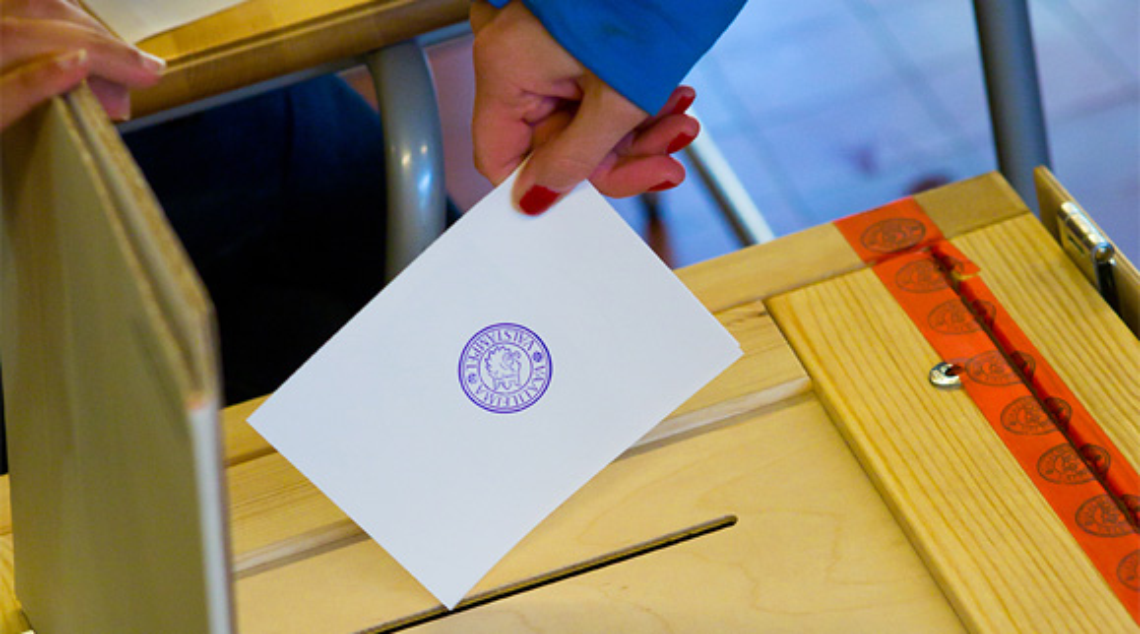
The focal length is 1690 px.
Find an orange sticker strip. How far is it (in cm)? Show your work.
Pixel: (1009, 388)
Edge pixels: (879, 211), (1139, 621)
Size in pixels = √((1139 − 879)² + (621 − 211)²) = 485 px
True size ≈ 20.0 cm
Distance from the camera = focal length × true size / size in pixels = 1690 × 20.0 / 485 = 69.7 cm
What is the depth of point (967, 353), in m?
0.712
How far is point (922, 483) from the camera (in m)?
0.677
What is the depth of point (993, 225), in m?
0.757
